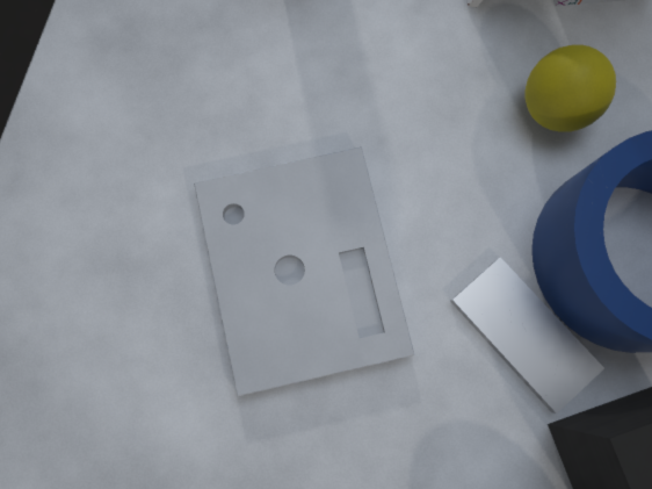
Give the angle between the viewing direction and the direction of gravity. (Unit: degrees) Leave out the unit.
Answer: 13
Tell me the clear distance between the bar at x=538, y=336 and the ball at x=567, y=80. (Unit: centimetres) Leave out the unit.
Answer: 7
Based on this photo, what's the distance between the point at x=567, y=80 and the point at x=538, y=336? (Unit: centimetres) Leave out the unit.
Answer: 13
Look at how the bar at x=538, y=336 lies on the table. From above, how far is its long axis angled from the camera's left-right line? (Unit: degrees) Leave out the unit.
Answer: 49
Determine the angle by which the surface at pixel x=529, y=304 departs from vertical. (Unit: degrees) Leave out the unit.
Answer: 90
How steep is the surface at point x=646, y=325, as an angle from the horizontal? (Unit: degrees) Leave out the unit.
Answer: 0
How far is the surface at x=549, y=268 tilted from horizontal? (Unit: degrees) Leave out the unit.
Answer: 90
